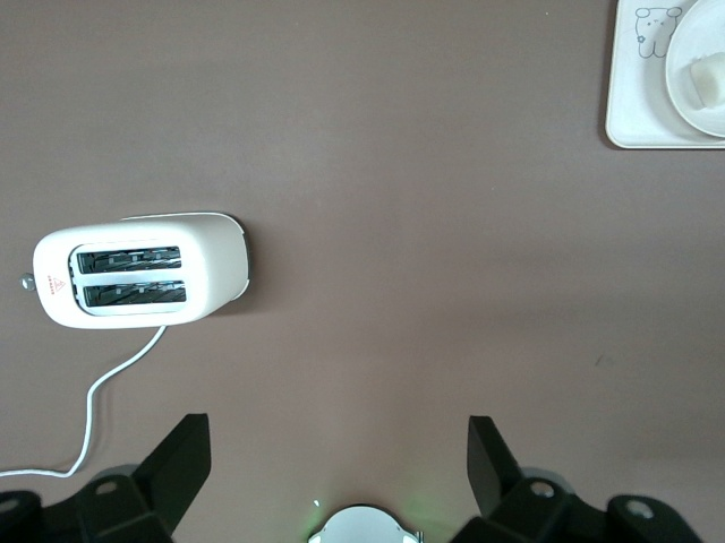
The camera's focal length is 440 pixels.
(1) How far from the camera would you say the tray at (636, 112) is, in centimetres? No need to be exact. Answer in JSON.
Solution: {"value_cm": 60}
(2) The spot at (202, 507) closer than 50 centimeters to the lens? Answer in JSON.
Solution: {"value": false}
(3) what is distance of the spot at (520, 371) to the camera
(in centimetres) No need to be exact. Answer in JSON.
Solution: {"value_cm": 69}
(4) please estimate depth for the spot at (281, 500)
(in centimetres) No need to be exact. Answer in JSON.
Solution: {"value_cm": 75}
